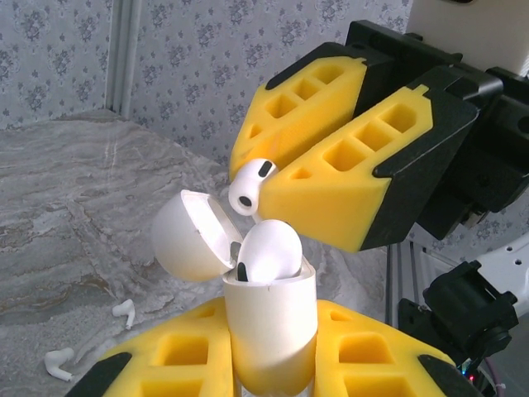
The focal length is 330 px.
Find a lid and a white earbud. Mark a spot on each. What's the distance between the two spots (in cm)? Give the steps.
Lid: at (193, 235), depth ≈ 7.9 cm
White earbud: at (54, 359), depth ≈ 29.1 cm
Gap in the image plane ≈ 22.0 cm
Depth gap = 29.1 - 7.9 = 21.2 cm
Total distance = √(gap in the image plane² + depth gap²) = √(22.0² + 21.2²) = 30.6 cm
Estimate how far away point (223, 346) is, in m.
0.068
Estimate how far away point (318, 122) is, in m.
0.116
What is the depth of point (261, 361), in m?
0.065
